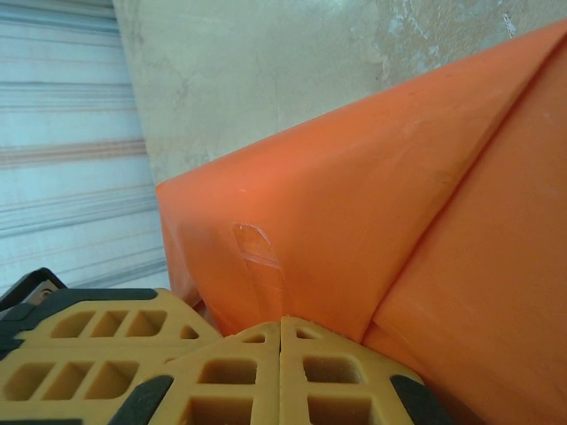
Who's closer to the camera, the spot at x=260, y=171 or the spot at x=330, y=189?
Answer: spot at x=330, y=189
Checking: how far is the spot at x=128, y=231 from my camera right now, in meters? Number only.
Answer: 0.620
Where along the depth axis is the spot at x=128, y=239, counting from the camera, in meters? Number only.
Answer: 0.618
the spot at x=139, y=350 further than 0.07 meters from cam
Answer yes or no.
Answer: Yes
Work out how far the spot at x=304, y=385 is from the camera's viewpoint. Use meters. Number only.
Answer: 0.061
Along the viewing direction, how far away is the spot at x=348, y=133, in meters? Number only.
Answer: 0.064
